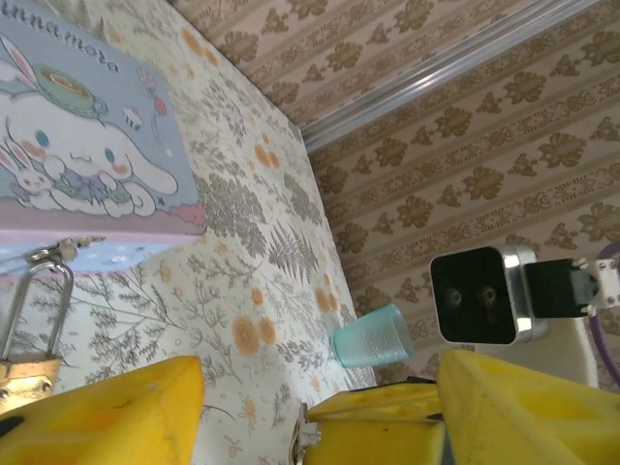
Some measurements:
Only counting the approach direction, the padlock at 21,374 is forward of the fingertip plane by 58 mm.
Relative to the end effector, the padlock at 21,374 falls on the left.
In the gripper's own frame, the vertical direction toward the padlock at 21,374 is down.
